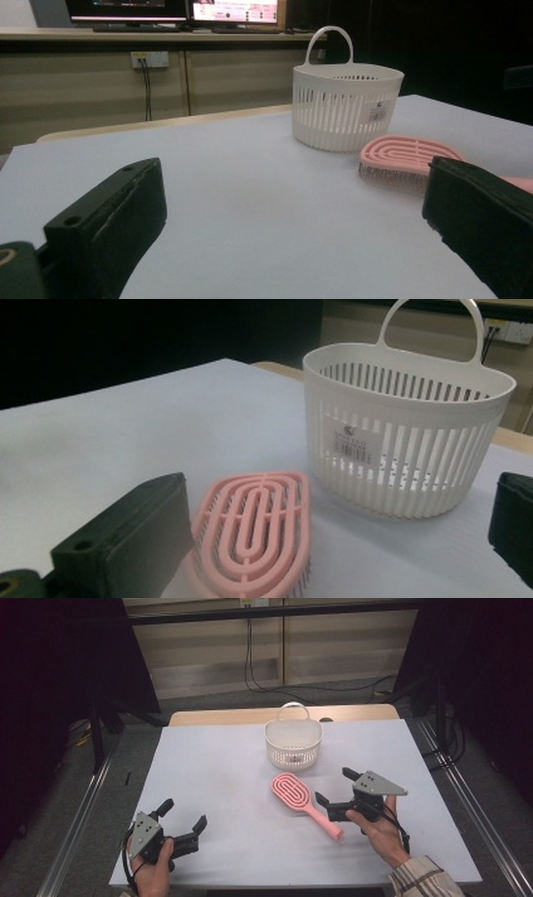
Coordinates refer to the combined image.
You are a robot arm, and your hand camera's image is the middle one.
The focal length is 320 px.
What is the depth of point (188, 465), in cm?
30.5
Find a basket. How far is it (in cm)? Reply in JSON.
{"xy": [403, 434], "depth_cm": 20.4}
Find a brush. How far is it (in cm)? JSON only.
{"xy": [252, 537], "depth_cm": 18.8}
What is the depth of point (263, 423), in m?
0.383
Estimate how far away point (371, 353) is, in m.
0.307
